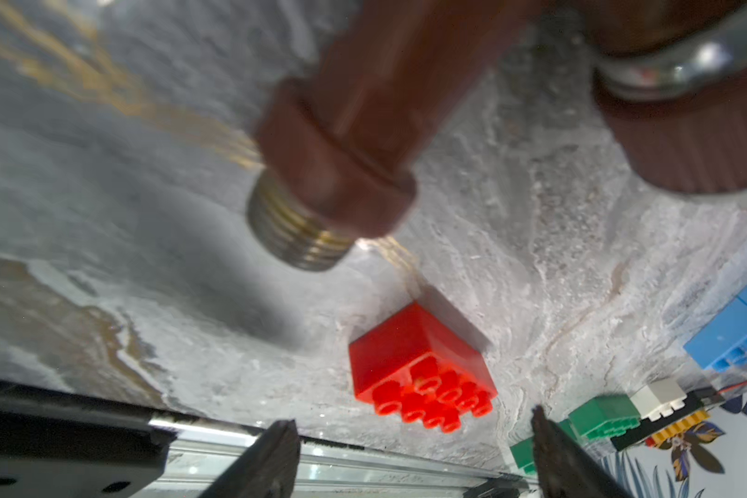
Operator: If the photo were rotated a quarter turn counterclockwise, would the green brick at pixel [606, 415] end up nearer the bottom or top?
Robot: top
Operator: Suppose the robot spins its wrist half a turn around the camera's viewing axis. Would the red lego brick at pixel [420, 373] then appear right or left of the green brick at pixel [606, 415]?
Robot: right
